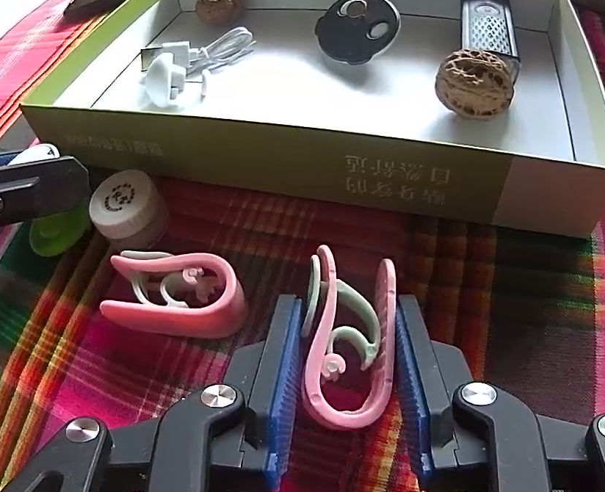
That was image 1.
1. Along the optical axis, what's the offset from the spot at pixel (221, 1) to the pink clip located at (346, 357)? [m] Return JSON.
{"answer_m": -0.114}
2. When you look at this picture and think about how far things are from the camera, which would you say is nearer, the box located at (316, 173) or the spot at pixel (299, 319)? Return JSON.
{"answer": "spot at pixel (299, 319)"}
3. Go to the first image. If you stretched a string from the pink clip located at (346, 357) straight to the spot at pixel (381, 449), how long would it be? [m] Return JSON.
{"answer_m": 0.029}
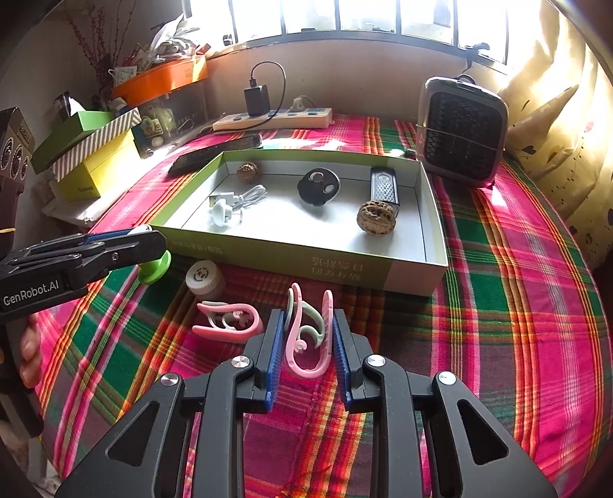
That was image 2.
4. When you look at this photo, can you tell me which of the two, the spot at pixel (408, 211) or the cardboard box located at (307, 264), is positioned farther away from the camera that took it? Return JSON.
{"answer": "spot at pixel (408, 211)"}
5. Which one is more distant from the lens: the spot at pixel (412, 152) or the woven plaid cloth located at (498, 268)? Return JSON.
{"answer": "spot at pixel (412, 152)"}
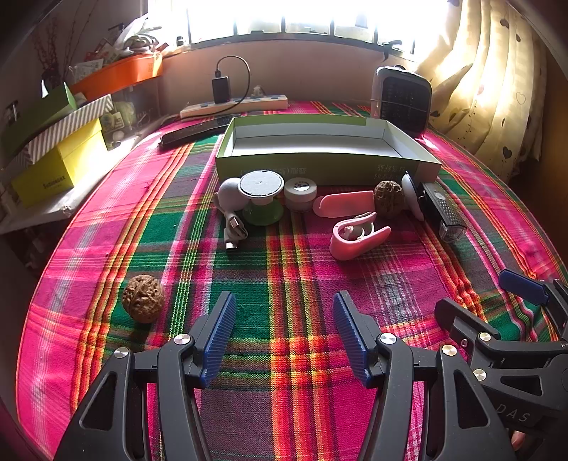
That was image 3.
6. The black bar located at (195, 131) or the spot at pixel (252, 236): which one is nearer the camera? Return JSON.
{"answer": "spot at pixel (252, 236)"}
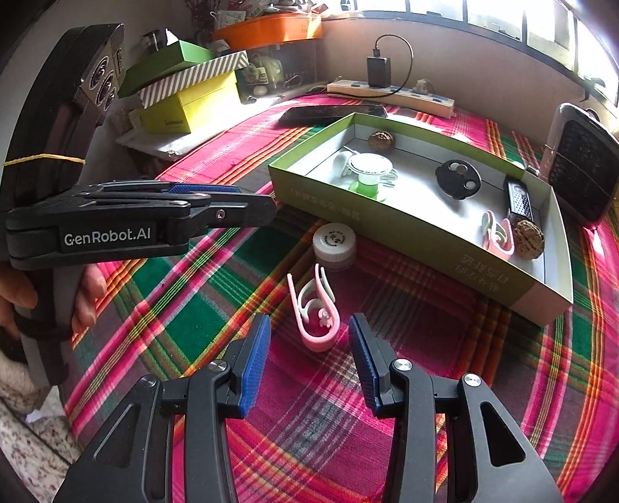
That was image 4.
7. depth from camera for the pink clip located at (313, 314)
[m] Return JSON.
{"answer_m": 0.133}
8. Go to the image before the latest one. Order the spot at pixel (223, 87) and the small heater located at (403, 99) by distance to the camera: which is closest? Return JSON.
{"answer": "small heater located at (403, 99)"}
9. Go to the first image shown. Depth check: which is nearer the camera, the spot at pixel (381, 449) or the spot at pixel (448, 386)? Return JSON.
{"answer": "spot at pixel (448, 386)"}
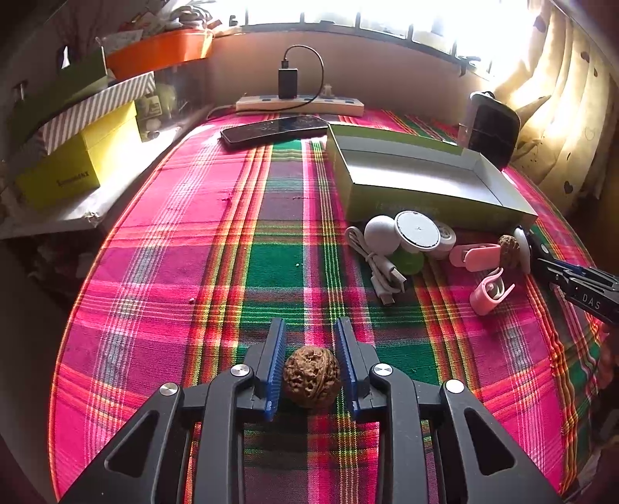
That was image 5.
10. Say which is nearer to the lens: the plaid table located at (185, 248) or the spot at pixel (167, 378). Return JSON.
{"answer": "spot at pixel (167, 378)"}
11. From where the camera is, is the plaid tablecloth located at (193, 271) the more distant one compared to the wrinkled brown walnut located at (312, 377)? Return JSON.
{"answer": true}
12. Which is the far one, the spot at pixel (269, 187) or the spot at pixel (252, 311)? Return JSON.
{"answer": "spot at pixel (269, 187)"}
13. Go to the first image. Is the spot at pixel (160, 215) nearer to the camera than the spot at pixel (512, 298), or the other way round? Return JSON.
{"answer": "spot at pixel (512, 298)"}
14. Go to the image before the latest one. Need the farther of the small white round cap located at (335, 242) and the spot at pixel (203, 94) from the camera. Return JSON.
{"answer": "spot at pixel (203, 94)"}
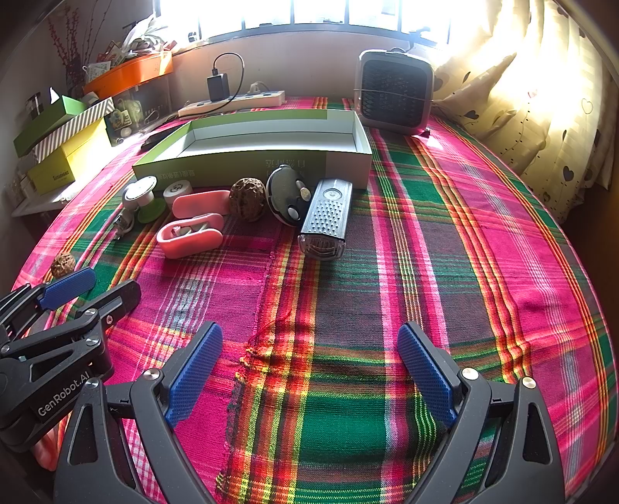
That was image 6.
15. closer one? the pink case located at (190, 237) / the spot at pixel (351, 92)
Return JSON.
{"answer": "pink case located at (190, 237)"}
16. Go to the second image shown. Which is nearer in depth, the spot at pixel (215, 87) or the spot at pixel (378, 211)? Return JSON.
{"answer": "spot at pixel (378, 211)"}
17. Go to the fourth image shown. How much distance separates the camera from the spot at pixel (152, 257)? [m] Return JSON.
{"answer_m": 0.071}
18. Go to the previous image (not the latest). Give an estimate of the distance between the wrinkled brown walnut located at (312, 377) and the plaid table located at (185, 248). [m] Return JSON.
{"answer_m": 0.133}
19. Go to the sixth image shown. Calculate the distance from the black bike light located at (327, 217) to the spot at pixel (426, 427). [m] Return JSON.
{"answer_m": 0.130}
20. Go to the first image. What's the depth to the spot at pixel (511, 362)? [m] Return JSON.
{"answer_m": 0.121}
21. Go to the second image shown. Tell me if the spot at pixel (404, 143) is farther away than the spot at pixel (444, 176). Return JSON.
{"answer": true}
